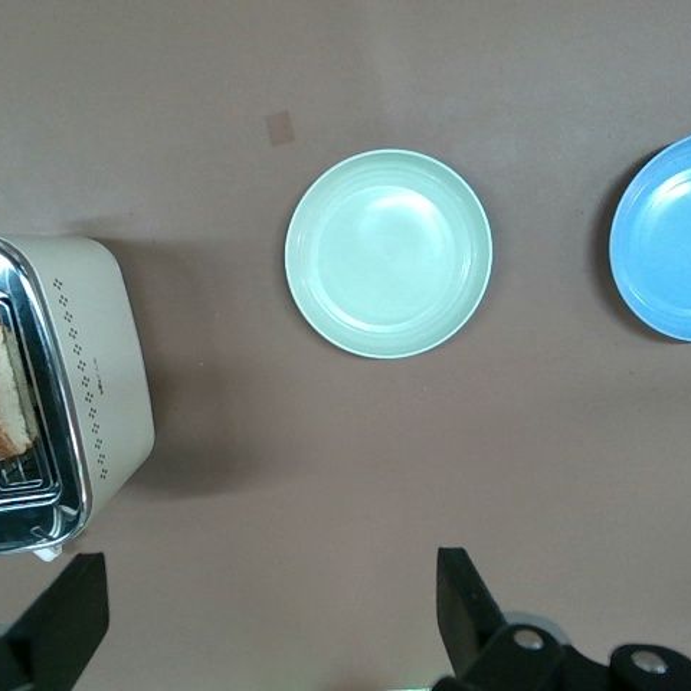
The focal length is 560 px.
What's the spacing between the jaw tips and the plate at <387, 251>? Answer: roughly 429 millimeters
